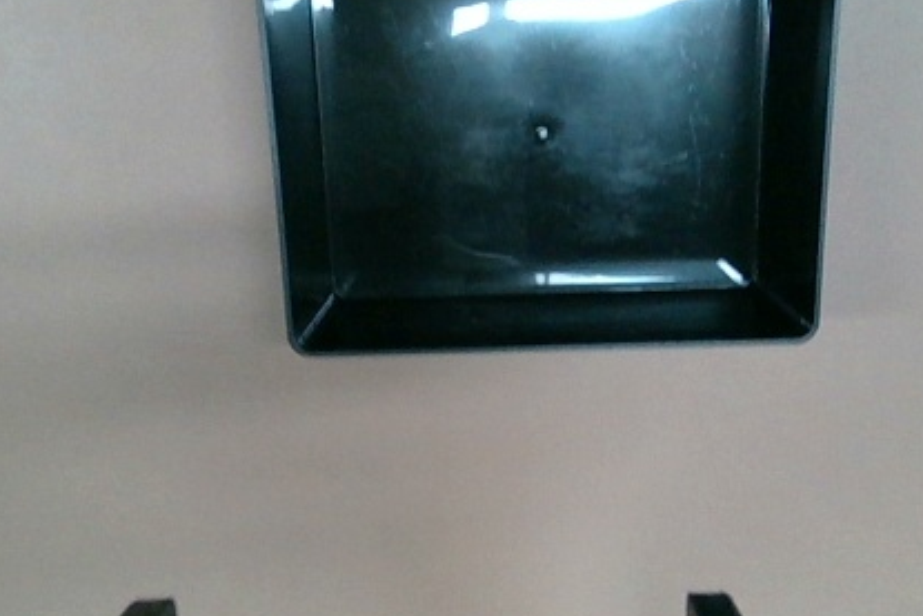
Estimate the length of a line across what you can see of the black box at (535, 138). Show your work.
Physical size ~ 33.6 cm
Edge pixels: (275, 146), (828, 130)
Size in pixels = sqrt((828 - 275)**2 + (146 - 130)**2) = 553 px
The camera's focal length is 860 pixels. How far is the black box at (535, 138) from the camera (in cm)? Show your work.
Depth = focal length * physical size / size in pixels = 860 * 33.6 / 553 = 52.3 cm
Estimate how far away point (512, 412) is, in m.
0.64
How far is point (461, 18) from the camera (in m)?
0.57
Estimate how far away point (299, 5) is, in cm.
54.8
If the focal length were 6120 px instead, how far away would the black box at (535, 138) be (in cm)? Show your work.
Depth = focal length * physical size / size in pixels = 6120 * 33.6 / 553 = 371.8 cm
